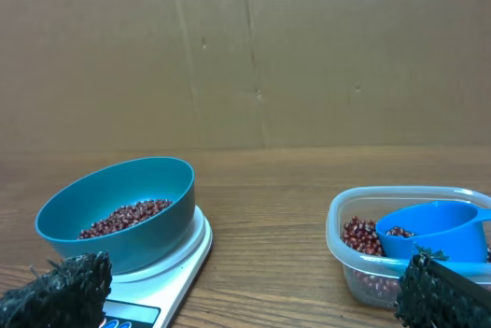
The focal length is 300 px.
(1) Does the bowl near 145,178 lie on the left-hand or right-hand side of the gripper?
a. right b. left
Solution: b. left
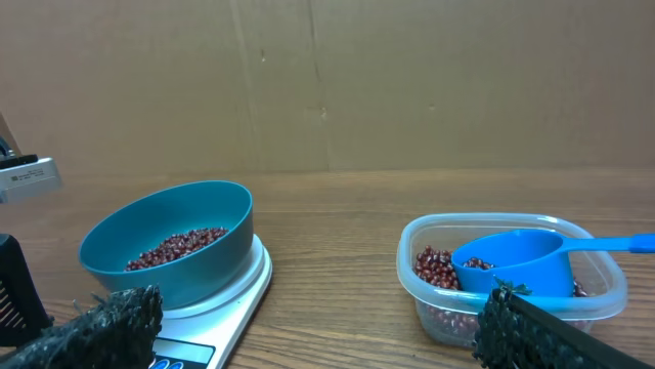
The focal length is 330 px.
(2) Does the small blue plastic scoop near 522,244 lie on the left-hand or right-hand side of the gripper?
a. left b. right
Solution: b. right
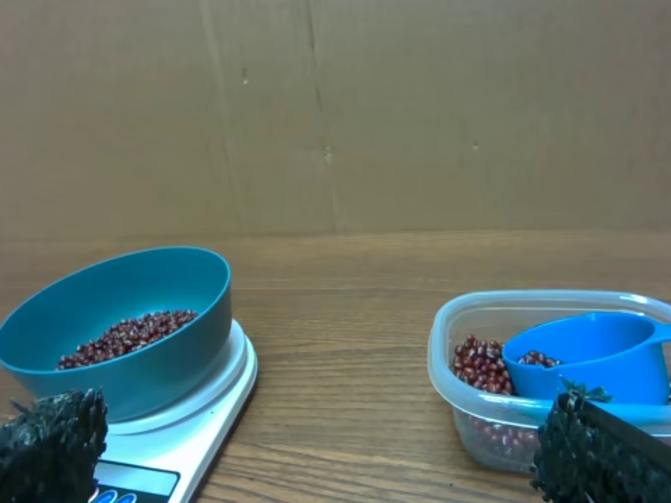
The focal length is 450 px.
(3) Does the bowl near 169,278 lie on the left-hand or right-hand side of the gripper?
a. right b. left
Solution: b. left
